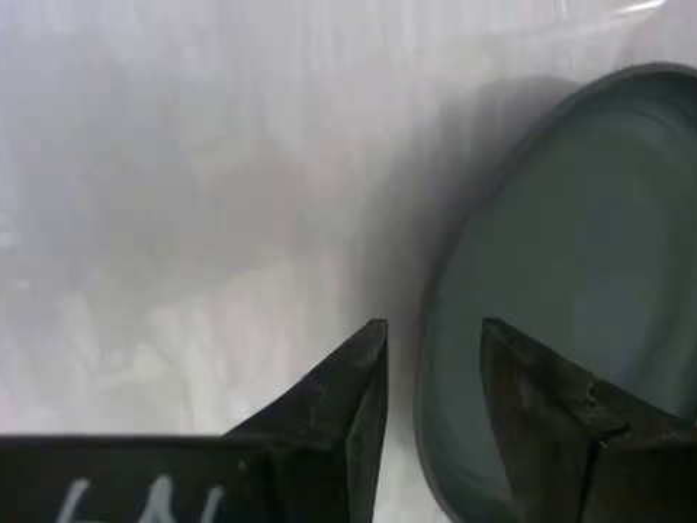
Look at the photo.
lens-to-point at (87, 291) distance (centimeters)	11.6
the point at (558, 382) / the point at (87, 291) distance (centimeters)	10.5
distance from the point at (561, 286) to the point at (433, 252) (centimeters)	6.1
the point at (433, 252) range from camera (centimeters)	15.6
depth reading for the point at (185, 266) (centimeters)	12.4
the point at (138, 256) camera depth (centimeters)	11.9
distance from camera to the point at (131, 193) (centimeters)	11.6
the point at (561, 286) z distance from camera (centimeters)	17.8
